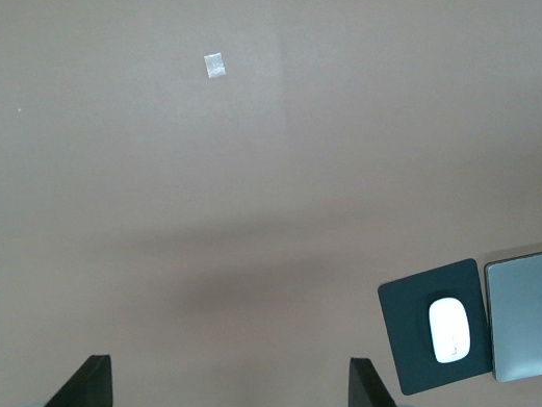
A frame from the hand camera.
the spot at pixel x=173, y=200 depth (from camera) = 59 centimetres
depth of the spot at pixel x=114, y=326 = 61 centimetres
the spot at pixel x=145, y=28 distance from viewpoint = 55 centimetres
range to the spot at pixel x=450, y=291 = 64 centimetres
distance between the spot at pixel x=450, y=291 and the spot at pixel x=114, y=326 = 53 centimetres
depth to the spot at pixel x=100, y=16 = 54 centimetres
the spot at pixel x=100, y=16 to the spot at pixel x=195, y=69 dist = 14 centimetres
